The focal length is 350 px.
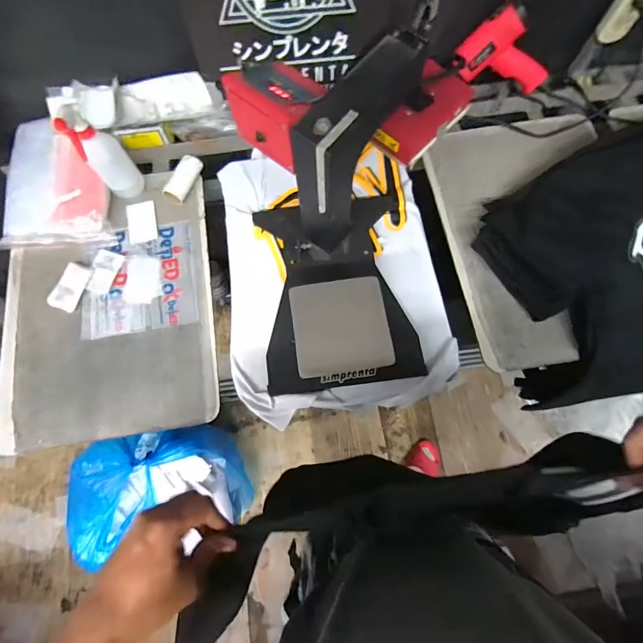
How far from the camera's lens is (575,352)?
662 mm

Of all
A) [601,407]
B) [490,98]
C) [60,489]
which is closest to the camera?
[490,98]

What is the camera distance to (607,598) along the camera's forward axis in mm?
1159

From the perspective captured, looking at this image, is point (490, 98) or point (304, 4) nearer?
point (304, 4)

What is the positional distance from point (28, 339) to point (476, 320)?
0.880 m

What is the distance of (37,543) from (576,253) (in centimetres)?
191.6

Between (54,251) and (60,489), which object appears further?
(60,489)

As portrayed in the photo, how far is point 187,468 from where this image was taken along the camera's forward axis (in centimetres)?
106.6

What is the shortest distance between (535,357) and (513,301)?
0.114 m

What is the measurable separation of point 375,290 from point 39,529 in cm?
161.6

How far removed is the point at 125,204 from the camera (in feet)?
2.534

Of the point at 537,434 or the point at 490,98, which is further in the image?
the point at 537,434

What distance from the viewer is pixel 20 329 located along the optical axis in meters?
0.686

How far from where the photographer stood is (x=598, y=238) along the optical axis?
2.168 ft

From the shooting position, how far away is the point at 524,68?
0.768 metres

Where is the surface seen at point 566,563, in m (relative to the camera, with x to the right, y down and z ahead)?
(0.881, 0.870, 1.256)

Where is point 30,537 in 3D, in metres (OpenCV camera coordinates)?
(-1.080, 0.801, 1.296)

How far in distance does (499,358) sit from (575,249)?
251mm

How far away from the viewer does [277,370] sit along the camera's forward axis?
649 mm

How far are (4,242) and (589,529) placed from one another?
1.960 metres

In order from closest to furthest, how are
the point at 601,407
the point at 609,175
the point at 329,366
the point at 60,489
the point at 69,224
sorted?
the point at 329,366, the point at 609,175, the point at 69,224, the point at 601,407, the point at 60,489

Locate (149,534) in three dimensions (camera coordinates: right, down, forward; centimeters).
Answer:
(-14.5, 18.0, 29.5)

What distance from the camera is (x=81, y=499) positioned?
3.197 feet
